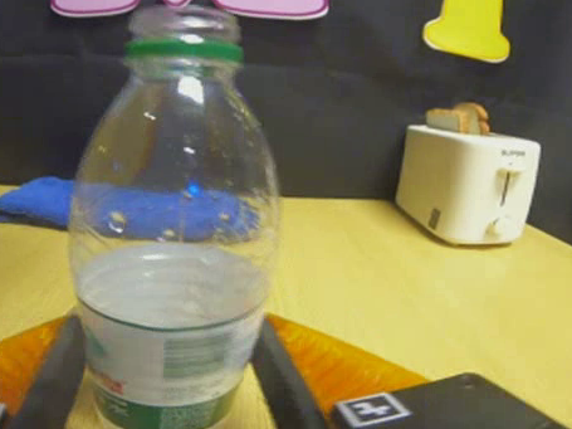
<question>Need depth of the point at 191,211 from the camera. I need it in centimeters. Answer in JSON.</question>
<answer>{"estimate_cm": 10.1}</answer>
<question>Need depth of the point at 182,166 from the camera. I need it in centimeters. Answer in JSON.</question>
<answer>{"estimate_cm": 10.0}</answer>
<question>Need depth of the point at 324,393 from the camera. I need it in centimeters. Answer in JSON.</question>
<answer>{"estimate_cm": 10.0}</answer>
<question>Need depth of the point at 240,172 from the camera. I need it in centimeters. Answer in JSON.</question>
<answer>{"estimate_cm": 10.9}</answer>
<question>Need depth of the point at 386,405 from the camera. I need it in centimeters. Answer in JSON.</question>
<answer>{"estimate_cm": 8.7}</answer>
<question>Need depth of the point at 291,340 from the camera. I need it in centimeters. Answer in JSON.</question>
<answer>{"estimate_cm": 13.4}</answer>
